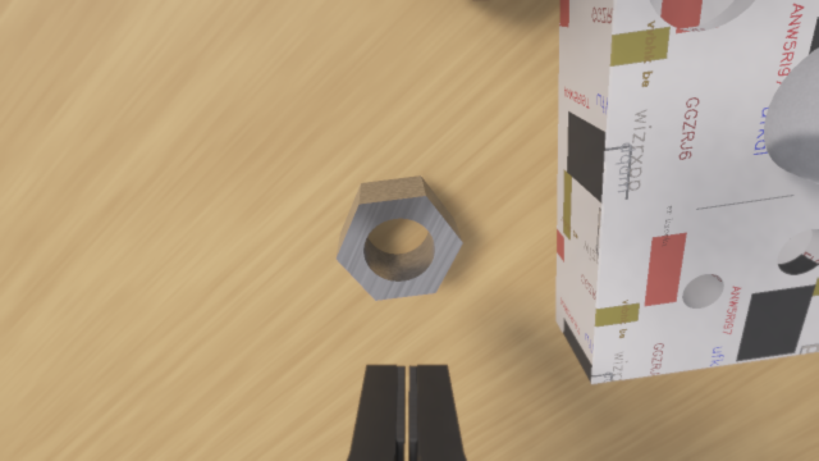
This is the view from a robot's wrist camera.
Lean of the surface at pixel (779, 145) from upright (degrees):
0
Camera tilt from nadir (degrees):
26
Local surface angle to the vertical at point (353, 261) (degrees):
90
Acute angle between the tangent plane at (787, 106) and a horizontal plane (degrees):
90
